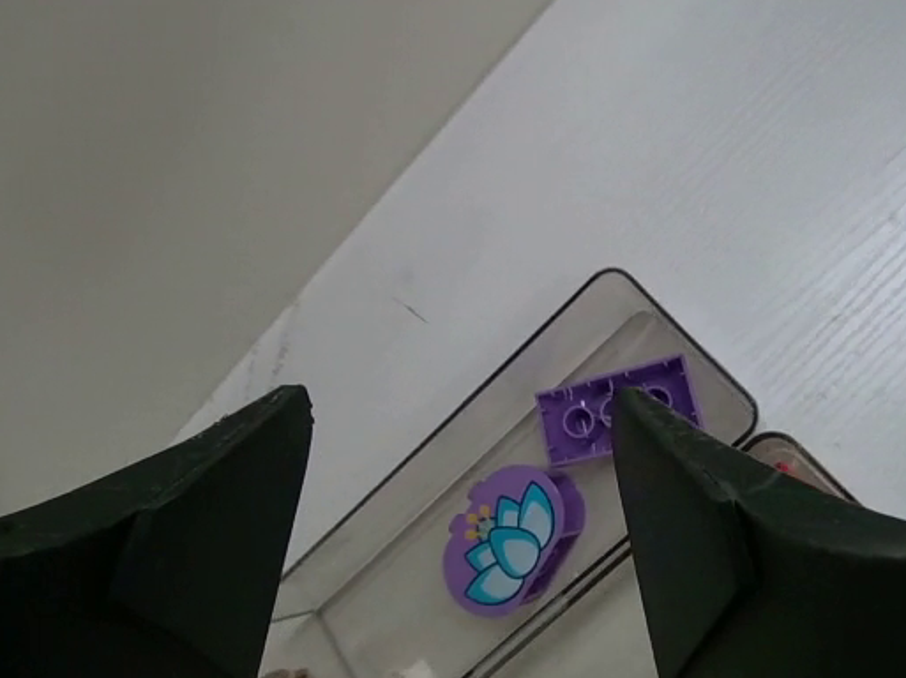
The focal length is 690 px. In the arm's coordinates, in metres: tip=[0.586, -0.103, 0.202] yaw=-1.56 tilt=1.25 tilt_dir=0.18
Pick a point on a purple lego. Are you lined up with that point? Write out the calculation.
Purple lego: pixel (514, 535)
Where the gripper would land, going straight down: (642, 473)
Gap right in the picture ≈ -0.044 m
Gap up in the picture ≈ -0.025 m
Picture right, in the arm's axes = (cos(yaw), sin(yaw)) = (cos(-1.56), sin(-1.56)) = (0.011, -1.000)
Picture up, in the arm's axes = (-sin(yaw), cos(yaw)) = (1.000, 0.011)
Move = gap right × picture right + gap up × picture up = -0.044 × (0.011, -1.000) + (-0.025) × (1.000, 0.011) = (-0.025, 0.044) m
New position = tip + move = (0.586, -0.103) + (-0.025, 0.044) = (0.561, -0.059) m
Distance to move = √((-0.025)² + 0.044²) = 0.051 m
Lined up (within 0.02 m)? 0.051 ≥ 0.02, so no
